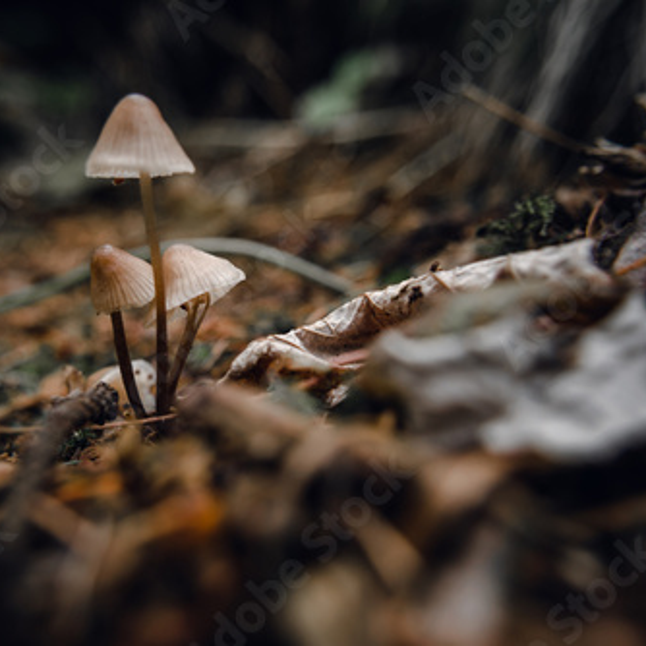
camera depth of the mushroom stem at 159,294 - 122 millimeters
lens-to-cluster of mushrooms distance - 125 millimeters
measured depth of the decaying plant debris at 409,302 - 112 millimeters
